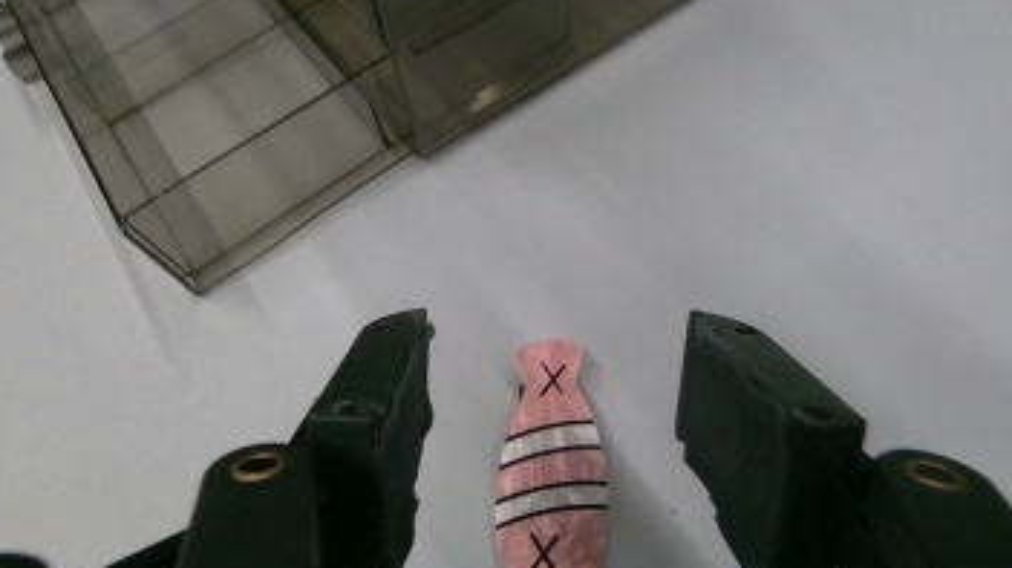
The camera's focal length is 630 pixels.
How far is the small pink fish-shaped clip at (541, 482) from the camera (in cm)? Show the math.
True span ≈ 2.3 cm
Edges: (497, 482), (606, 482)
Apparent span = 606 - 497 = 109 px
Distance = focal length · true span / apparent span = 630 · 2.3 / 109 = 13.3 cm
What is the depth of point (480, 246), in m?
0.164
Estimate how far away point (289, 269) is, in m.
0.166
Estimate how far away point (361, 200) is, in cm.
17.5
